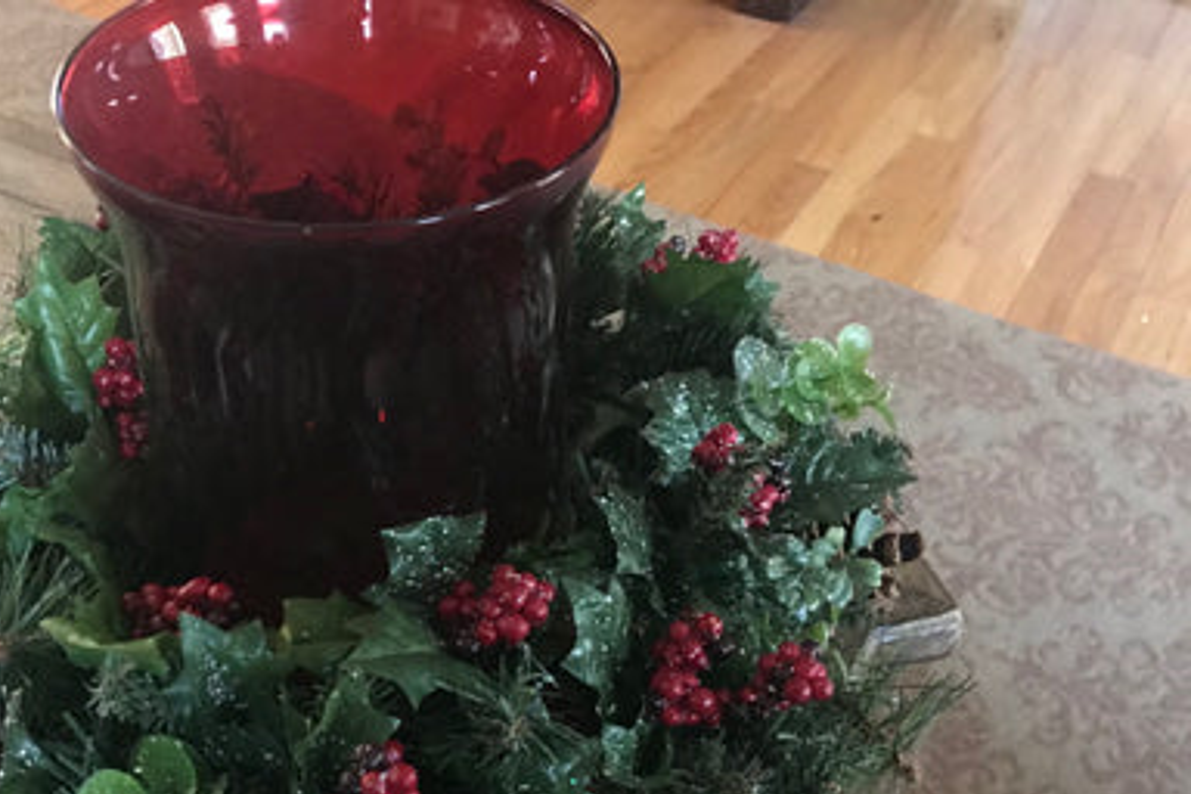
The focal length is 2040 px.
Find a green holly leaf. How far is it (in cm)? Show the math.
Pixel: (66, 336)
Edge pixels: (54, 255), (69, 429)
Span in pixels = sqrt((69 - 54)**2 + (429 - 255)**2) = 175 px
Physical span ~ 6.1 cm
Distance from the camera = focal length * physical span / span in pixels = 2040 * 6.1 / 175 = 71.1 cm
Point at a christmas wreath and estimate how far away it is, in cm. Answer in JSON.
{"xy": [364, 696], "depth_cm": 59.9}
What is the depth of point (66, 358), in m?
0.709
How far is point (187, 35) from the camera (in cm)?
66.6
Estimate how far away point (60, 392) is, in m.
0.715
